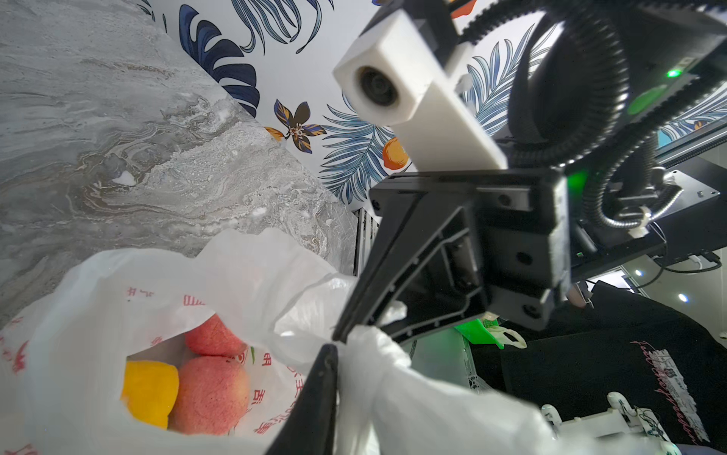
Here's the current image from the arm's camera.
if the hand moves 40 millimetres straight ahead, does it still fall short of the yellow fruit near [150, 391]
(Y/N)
Y
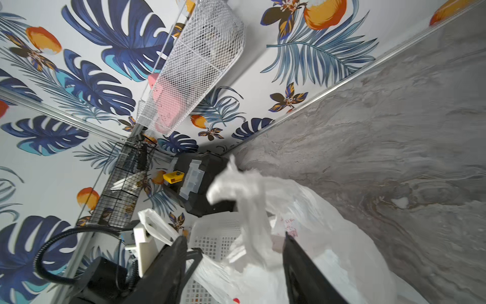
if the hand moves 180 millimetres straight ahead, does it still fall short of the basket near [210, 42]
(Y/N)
Y
